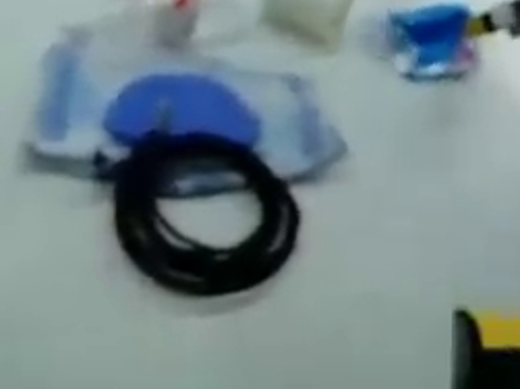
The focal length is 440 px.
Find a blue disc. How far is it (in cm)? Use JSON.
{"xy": [170, 102], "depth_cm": 31.4}
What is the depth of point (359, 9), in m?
0.513
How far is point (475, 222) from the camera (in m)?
0.290
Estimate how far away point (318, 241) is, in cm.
26.3
